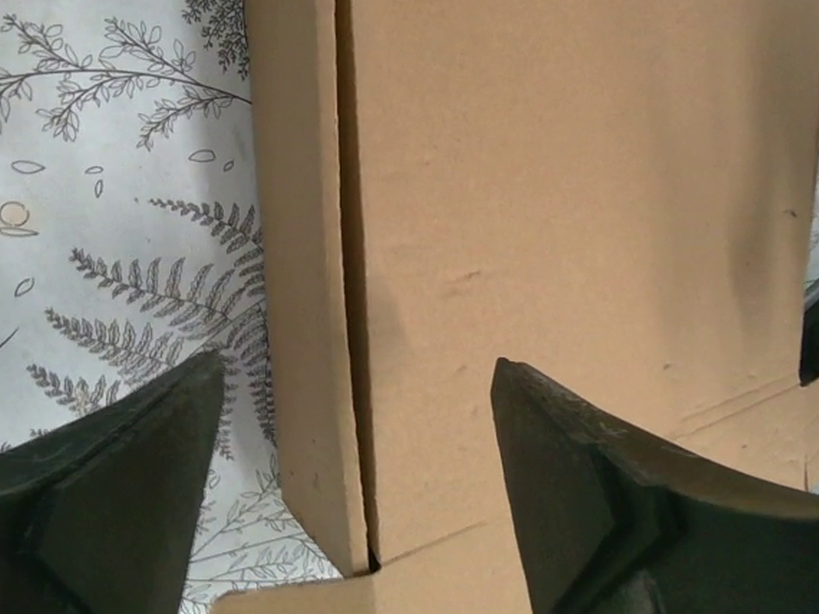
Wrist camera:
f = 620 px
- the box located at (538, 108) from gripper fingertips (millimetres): 103
